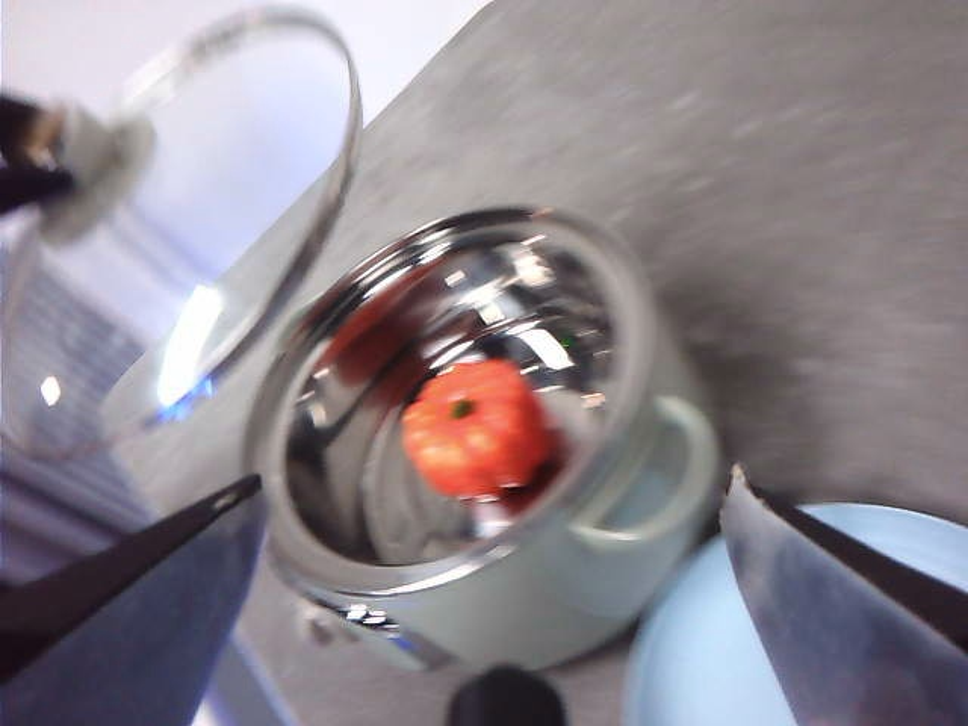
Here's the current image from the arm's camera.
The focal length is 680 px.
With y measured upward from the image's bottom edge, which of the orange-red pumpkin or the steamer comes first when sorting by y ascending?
the steamer

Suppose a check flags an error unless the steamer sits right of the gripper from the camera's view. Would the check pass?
yes

